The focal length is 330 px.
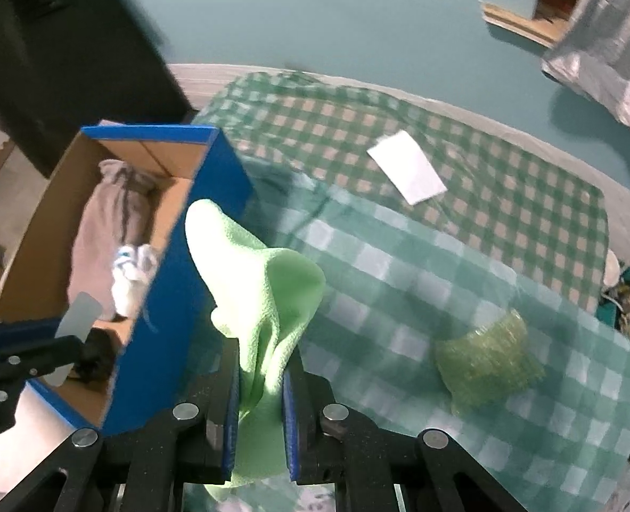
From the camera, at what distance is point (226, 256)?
10.4 cm

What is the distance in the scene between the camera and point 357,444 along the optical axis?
0.210 feet

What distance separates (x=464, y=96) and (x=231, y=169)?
681mm

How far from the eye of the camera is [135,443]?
0.198 feet

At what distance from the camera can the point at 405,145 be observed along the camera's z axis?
0.76 meters

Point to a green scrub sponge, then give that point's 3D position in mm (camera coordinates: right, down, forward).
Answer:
[489, 359], at (173, 96, 276)

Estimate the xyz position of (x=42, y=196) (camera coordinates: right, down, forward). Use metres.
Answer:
(-0.328, -0.078, 0.296)

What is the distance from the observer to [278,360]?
0.316ft

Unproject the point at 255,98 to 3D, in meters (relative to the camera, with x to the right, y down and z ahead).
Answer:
(-0.164, -0.477, 0.899)

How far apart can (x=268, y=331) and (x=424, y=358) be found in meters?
0.24

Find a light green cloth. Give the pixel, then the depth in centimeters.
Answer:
(268,290), 9.7 centimeters

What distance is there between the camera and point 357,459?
59 mm

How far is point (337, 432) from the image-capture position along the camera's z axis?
69 millimetres

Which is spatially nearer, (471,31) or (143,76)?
(471,31)

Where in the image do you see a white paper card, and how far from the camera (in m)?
[406,175], 0.735 m

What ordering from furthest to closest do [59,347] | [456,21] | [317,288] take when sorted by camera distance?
[456,21]
[59,347]
[317,288]

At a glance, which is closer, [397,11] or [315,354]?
[315,354]

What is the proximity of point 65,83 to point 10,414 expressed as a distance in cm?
99.5

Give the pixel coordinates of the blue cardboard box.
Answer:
[188,263]

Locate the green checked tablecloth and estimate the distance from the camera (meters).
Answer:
(459, 263), 0.325 meters

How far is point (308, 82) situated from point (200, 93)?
1.664ft

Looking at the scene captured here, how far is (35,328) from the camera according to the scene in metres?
0.14
